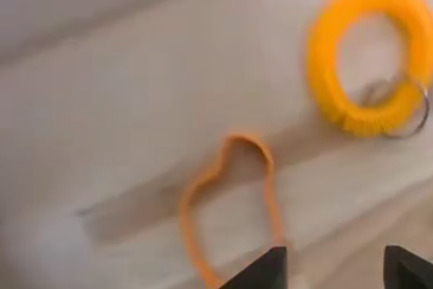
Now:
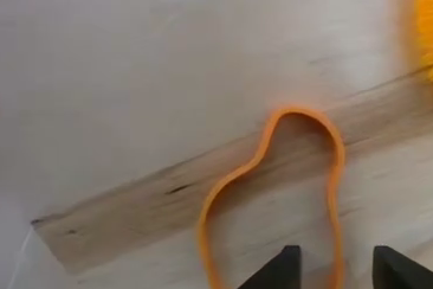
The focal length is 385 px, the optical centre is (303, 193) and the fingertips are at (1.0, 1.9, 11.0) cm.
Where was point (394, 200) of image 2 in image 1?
[315, 195]
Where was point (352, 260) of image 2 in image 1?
[291, 239]
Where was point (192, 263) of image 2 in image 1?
[179, 241]
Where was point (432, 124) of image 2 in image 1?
[335, 143]
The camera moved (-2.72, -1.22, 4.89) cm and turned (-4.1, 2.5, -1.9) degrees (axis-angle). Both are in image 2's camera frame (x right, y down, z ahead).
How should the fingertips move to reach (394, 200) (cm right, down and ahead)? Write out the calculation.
In image 1: (315, 195)
Lens distortion: small
Corrected for the turn = (315, 195) rotated by (4.1, -2.5, 1.9) degrees = (299, 168)
Shift in x = 299 − 394 = -95 px
Pixels from centre = 299 − 303 = -4 px
Depth = (focal length × move right − pixels from centre × move ahead) ÷ shift = (385 × (-2.72) − (-4) × 4.89) ÷ (-95) = (-1047.2 − (-19.56)) ÷ (-95) = -1027.64 ÷ (-95) = 10.8 cm
Right of the camera = (x − centre x) × depth ÷ focal length = (394 − 303) × 10.8 ÷ 385 = 2.6 cm
Down from the camera = (y − centre y) × depth ÷ focal length = (200 − 193) × 10.8 ÷ 385 = 0.2 cm
Offset = (right, down, depth) − fingertips = (2.6, 0.2, 10.8) − (1.0, 1.9, 11.0) = (1.6, -1.7, -0.2) cm
Between the fingers? maybe
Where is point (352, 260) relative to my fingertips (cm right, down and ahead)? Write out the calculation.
In image 1: (291, 239)
Lens distortion: small
Corrected for the turn = (291, 239) rotated by (4.1, -2.5, 1.9) degrees = (273, 211)
Shift in x = 273 − 352 = -79 px
Pixels from centre = 273 − 303 = -30 px
Depth = (focal length × move right − pixels from centre × move ahead) ÷ shift = (385 × (-2.72) − (-30) × 4.89) ÷ (-79) = (-1047.2 − (-146.7)) ÷ (-79) = -900.5 ÷ (-79) = 11.4 cm
Right of the camera = (x − centre x) × depth ÷ focal length = (352 − 303) × 11.4 ÷ 385 = 1.5 cm
Down from the camera = (y − centre y) × depth ÷ focal length = (260 − 193) × 11.4 ÷ 385 = 2.0 cm
Offset = (right, down, depth) − fingertips = (1.5, 2.0, 11.4) − (1.0, 1.9, 11.0) = (0.5, 0.1, 0.4) cm
Between the fingers? yes
